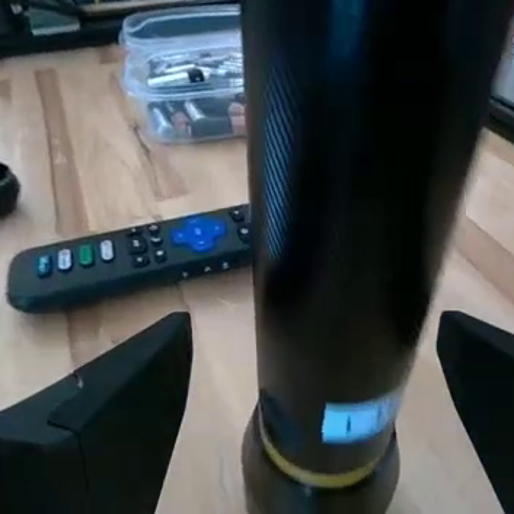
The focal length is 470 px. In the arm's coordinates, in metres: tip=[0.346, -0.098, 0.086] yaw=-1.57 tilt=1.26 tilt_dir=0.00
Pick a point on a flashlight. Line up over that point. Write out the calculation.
Flashlight: pixel (367, 208)
Going straight down, the gripper lands at: (302, 506)
Error right in the picture: about 0.003 m
Error up in the picture: about -0.014 m, ignoring height (the point only appears above the landing spot because of the viewpoint)
Picture right, in the arm's axes = (cos(yaw), sin(yaw)) = (cos(-1.57), sin(-1.57)) = (0.001, -1.000)
Picture up, in the arm's axes = (-sin(yaw), cos(yaw)) = (1.000, 0.001)
Move = error right * picture right + error up * picture up = 0.003 * (0.001, -1.000) + (-0.014) * (1.000, 0.001) = (-0.014, -0.003) m
Goal = tip + move = (0.346, -0.098) + (-0.014, -0.003) = (0.332, -0.101) m
Distance to move = sqrt((-0.014)^2 + (-0.003)^2) = 0.014 m
Lined up before moving (within 0.02 m)? 0.014 < 0.02, so yes
